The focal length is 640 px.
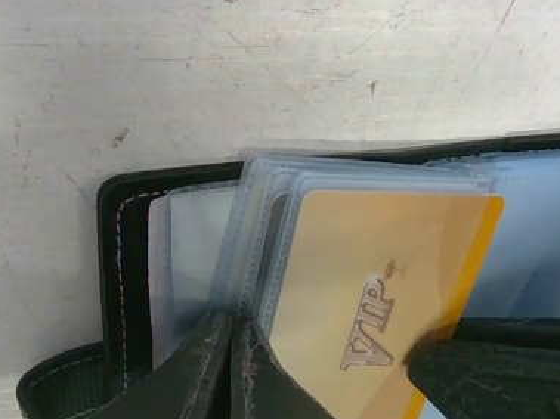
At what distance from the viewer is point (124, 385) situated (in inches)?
5.63

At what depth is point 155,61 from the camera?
0.116m

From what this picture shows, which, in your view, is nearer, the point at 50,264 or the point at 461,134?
the point at 50,264

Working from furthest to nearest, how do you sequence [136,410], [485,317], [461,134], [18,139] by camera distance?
[485,317], [461,134], [18,139], [136,410]

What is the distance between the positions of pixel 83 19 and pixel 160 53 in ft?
0.048

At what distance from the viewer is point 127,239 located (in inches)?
4.99

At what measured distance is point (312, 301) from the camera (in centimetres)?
15.1

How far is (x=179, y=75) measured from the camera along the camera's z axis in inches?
4.69

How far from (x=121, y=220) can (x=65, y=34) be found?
0.036 metres

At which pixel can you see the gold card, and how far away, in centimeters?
(371, 279), 15.5 centimeters

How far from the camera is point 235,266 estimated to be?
0.140 metres

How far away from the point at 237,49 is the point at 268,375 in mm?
60

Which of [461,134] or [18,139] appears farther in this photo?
[461,134]

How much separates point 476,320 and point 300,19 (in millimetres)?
99

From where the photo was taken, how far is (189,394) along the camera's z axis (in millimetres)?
91

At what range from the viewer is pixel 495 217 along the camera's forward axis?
0.525 ft

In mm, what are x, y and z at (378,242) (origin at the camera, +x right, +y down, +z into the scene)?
(23, 8, 150)

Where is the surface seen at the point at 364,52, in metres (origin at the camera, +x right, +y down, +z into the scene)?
(0.017, -0.032, 0.134)
